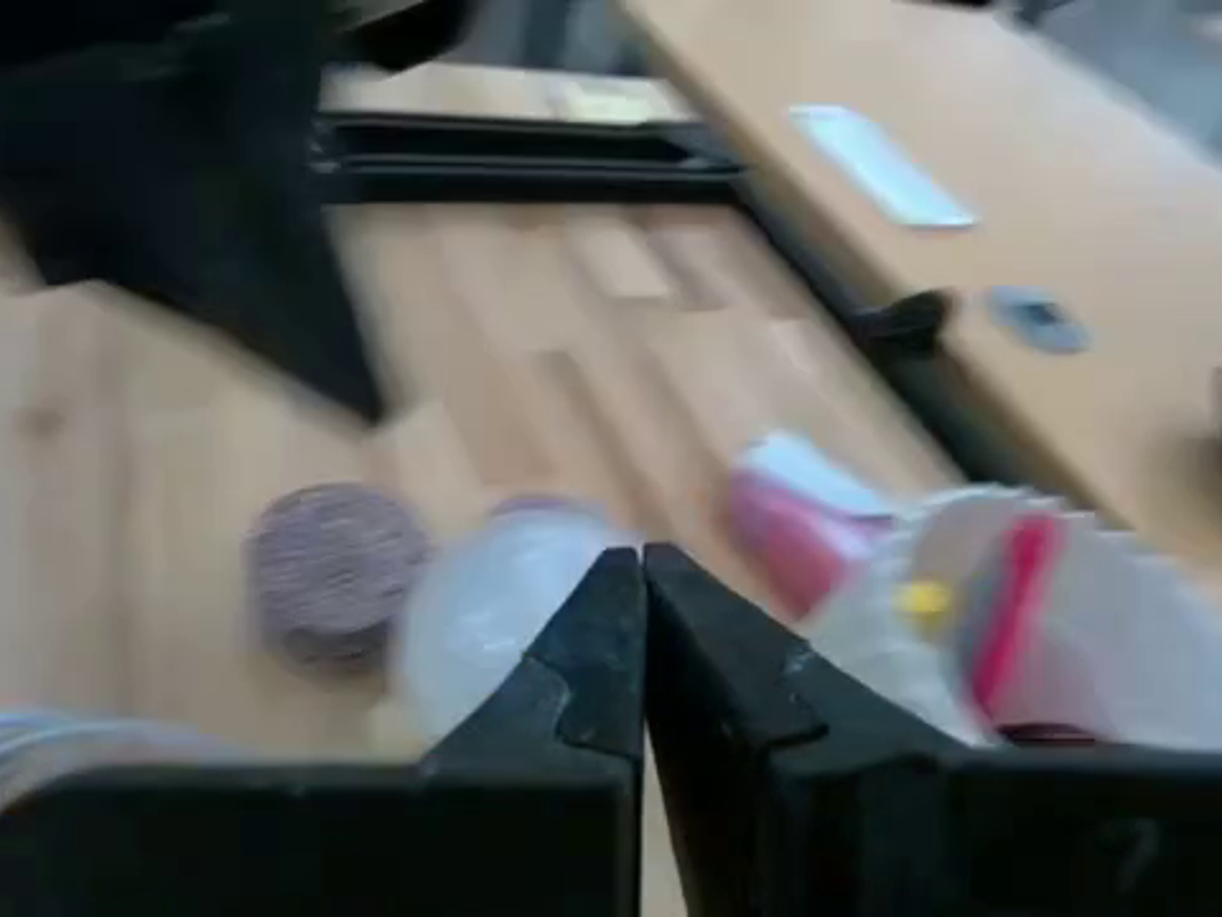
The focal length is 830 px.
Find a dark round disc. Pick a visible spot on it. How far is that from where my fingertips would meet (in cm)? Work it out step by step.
Where the fingertips would meet: pixel (645, 595), depth ≈ 10.9 cm
Dark round disc: pixel (339, 566), depth ≈ 26.9 cm
Ahead = object depth - fingertip depth = 26.9 - 10.9 = 16.0 cm
Right of the fingertips ≈ -8.4 cm
Down from the fingertips ≈ 1.8 cm
Straight-line distance = sqrt(ahead^2 + right^2 + down^2) = sqrt(16.0^2 + (-8.4)^2 + 1.8^2) = 18.2 cm
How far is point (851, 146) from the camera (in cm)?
71.6
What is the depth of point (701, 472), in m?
0.398
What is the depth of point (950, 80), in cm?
94.3
